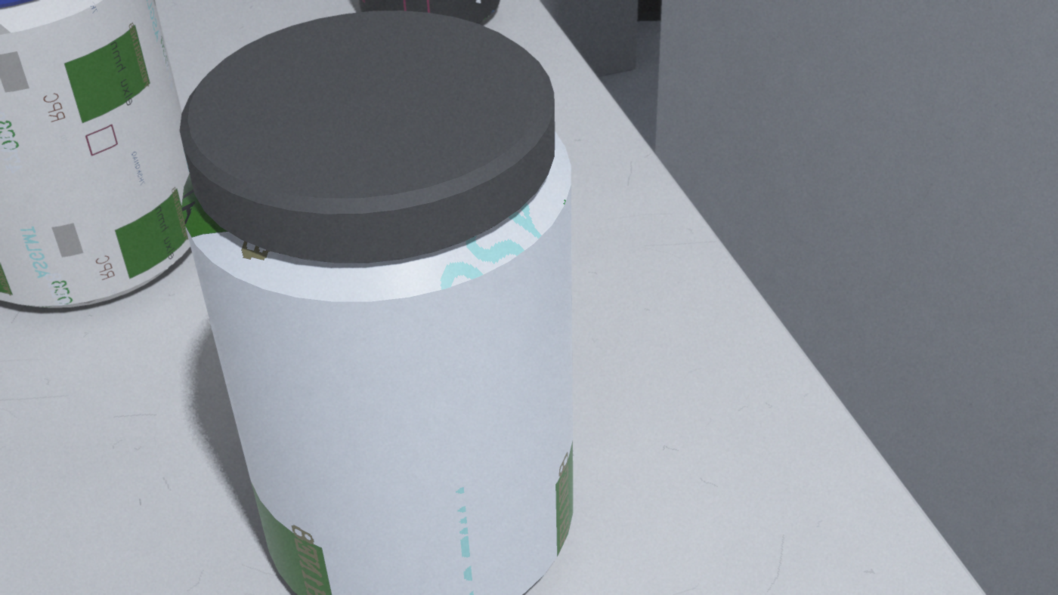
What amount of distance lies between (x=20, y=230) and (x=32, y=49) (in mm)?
62

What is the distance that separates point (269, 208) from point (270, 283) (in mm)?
17

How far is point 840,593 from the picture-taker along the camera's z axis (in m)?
0.32

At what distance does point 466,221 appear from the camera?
0.767 feet

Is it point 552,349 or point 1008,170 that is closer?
point 552,349

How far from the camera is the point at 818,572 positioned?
320 millimetres

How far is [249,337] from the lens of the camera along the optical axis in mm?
251

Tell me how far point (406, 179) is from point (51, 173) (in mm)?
184

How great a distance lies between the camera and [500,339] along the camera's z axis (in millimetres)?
253

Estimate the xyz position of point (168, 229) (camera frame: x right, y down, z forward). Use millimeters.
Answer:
(-117, -22, 407)

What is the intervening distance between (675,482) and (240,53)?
0.16 m

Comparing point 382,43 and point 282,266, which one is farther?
point 382,43

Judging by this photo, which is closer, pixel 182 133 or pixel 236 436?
pixel 182 133

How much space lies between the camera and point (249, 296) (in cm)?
24.2

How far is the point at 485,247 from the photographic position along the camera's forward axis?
241 millimetres

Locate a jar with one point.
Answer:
[391,299]

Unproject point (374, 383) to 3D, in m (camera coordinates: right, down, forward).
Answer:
(-0.031, 0.017, 0.248)

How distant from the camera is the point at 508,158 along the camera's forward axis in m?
0.23
